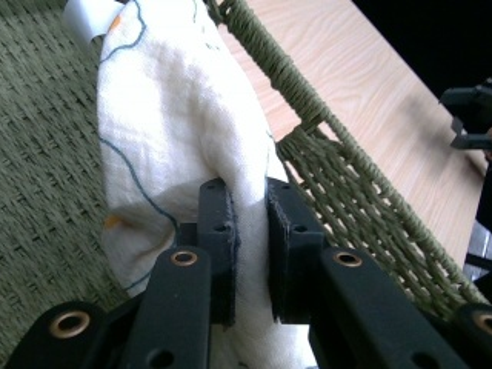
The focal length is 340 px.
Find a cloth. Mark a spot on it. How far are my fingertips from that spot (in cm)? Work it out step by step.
Where the fingertips would meet: pixel (243, 206), depth: about 11.4 cm
Cloth: pixel (186, 136), depth: about 11.4 cm
Ahead = object depth - fingertip depth = 11.4 - 11.4 = 0.0 cm
Right of the fingertips: about -1.9 cm
Down from the fingertips: about -2.4 cm
Total distance = sqrt(ahead^2 + right^2 + down^2) = sqrt(0.0^2 + (-1.9)^2 + (-2.4)^2) = 3.1 cm
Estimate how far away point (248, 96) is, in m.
0.106
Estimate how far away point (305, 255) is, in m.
0.077
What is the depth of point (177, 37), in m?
0.113
